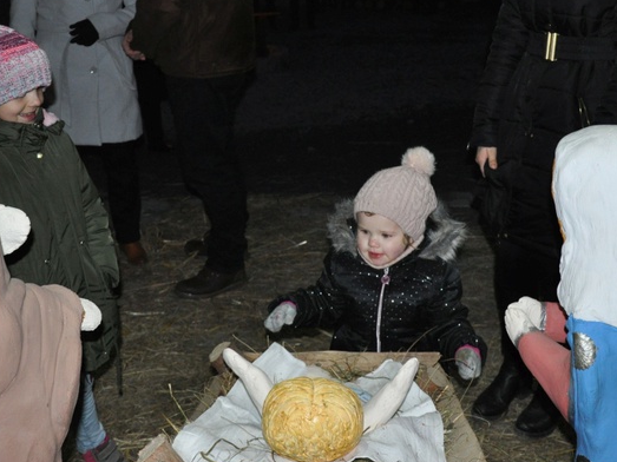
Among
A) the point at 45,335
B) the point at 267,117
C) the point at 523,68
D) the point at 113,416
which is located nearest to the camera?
the point at 45,335

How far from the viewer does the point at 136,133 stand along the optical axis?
4900 mm

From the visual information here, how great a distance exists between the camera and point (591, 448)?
7.22 feet

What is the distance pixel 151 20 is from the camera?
4476 mm

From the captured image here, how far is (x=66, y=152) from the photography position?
3051 millimetres

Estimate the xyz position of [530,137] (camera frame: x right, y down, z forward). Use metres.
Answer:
(0.80, -0.34, 3.38)

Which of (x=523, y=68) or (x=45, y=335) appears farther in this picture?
(x=523, y=68)

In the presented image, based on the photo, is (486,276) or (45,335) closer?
(45,335)

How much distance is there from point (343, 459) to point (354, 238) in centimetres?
102

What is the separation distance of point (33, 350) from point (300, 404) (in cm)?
83

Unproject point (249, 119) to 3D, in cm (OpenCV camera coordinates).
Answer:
(-61, -115, 961)

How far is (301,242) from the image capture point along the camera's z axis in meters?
5.95

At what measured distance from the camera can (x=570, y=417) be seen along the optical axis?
227 centimetres

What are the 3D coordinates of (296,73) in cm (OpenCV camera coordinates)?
(-15, -197, 1169)

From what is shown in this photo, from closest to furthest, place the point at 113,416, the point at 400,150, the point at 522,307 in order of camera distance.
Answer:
the point at 522,307, the point at 113,416, the point at 400,150

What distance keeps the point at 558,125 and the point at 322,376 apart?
1.21 metres

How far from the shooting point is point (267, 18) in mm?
15171

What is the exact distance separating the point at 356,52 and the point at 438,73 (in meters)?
1.84

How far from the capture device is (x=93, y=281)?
10.3ft

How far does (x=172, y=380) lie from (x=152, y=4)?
1.79m

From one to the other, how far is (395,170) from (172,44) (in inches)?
68.3

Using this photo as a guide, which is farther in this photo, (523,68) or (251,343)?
(251,343)

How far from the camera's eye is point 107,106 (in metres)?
4.76
